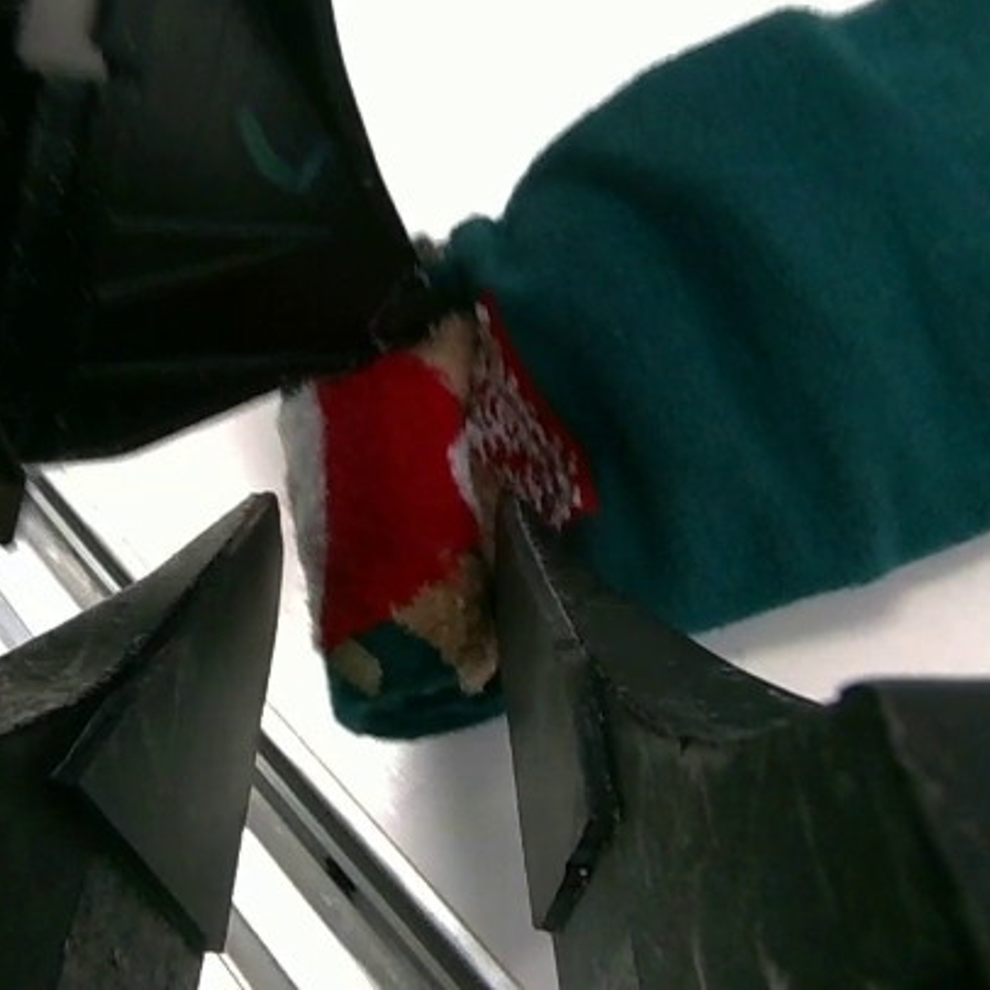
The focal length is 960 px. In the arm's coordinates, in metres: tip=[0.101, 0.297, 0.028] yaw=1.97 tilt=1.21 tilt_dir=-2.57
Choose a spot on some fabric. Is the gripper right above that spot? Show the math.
Fabric: at (830, 288)
Going straight down, the gripper lands at: (381, 518)
Error right in the image ≈ 0.068 m
Error up in the image ≈ 0.029 m
Image right, in the arm's axes = (cos(yaw), sin(yaw)) = (cos(1.97), sin(1.97)) = (-0.389, 0.921)
Image up, in the arm's axes = (-sin(yaw), cos(yaw)) = (-0.921, -0.389)
Move = error right × image right + error up × image up = 0.068 × (-0.389, 0.921) + 0.029 × (-0.921, -0.389) = (-0.053, 0.051) m
New position = tip + move = (0.101, 0.297) + (-0.053, 0.051) = (0.048, 0.348) m
Length of the move = √((-0.053)² + 0.051²) = 0.074 m
Lined up (within 0.02 m)? 0.074 ≥ 0.02, so no
